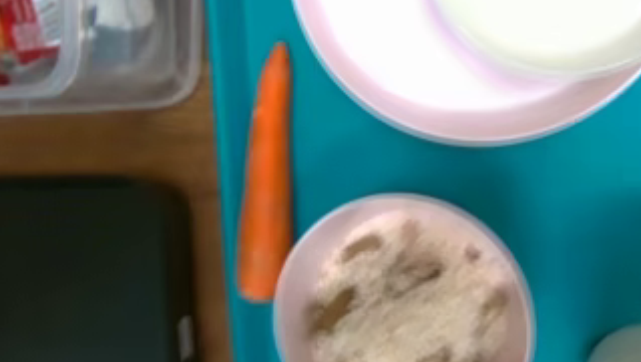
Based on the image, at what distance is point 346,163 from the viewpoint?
339 mm

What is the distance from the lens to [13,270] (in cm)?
41.5

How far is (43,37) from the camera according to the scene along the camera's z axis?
0.362m

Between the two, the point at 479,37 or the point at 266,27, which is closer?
the point at 479,37

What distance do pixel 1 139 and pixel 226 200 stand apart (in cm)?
15.7

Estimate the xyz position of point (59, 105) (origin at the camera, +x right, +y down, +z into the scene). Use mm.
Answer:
(-147, -42, 390)

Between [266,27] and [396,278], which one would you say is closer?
[396,278]

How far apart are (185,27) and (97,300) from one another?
0.552 ft

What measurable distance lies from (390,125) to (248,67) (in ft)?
0.270

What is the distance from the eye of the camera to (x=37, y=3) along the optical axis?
1.162 ft

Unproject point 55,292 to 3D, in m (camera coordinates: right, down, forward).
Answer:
(-0.159, 0.068, 0.406)

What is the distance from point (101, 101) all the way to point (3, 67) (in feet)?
0.162

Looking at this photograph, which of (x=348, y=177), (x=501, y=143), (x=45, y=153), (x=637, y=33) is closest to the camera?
(x=637, y=33)

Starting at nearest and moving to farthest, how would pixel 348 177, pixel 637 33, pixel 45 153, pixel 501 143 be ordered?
pixel 637 33
pixel 501 143
pixel 348 177
pixel 45 153

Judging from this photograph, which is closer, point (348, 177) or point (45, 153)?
point (348, 177)

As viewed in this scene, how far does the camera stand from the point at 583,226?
0.996 feet

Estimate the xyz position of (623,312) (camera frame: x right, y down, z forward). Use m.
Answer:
(0.147, 0.064, 0.300)

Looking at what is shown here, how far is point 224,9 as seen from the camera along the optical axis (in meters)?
0.344

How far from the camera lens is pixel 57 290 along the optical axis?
0.405 metres

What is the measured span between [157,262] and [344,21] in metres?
0.172

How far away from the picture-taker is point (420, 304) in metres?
0.308

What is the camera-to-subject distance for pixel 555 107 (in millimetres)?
291

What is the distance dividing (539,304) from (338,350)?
102mm
